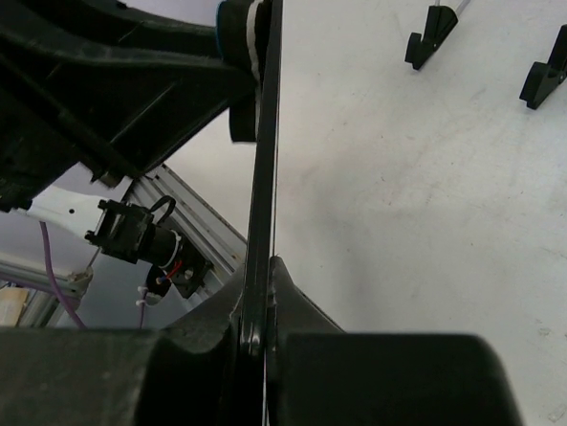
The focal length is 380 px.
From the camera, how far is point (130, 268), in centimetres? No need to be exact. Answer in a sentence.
From the lens, point (130, 268) is about 74 cm away.
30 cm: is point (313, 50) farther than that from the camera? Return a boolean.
true
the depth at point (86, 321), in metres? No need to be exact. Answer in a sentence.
The distance between the lens and point (86, 321) is 0.78 m.
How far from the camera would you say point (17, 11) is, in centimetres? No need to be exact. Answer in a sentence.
Looking through the camera, point (17, 11) is about 17 cm away.
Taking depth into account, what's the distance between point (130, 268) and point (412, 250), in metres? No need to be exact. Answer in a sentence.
The straight-line distance between point (130, 268) and point (412, 250) is 0.58 m.
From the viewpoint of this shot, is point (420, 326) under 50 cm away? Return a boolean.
true
